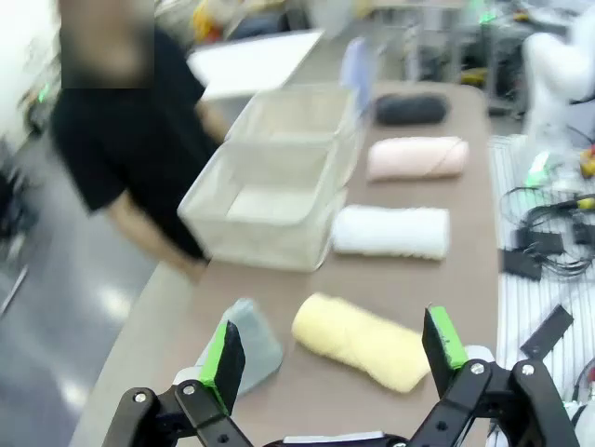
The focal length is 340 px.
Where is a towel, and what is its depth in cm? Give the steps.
Pixel: (339, 331)
Edge pixels: (351, 366), (375, 315)
Apparent size = sqrt((375 - 351)**2 + (366 - 315)**2) = 56 px
True size ~ 8.7 cm
Distance = focal length * true size / apparent size = 340 * 8.7 / 56 = 52.8 cm
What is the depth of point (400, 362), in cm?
43.7
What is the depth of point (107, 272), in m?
2.058
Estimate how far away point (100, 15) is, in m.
0.458
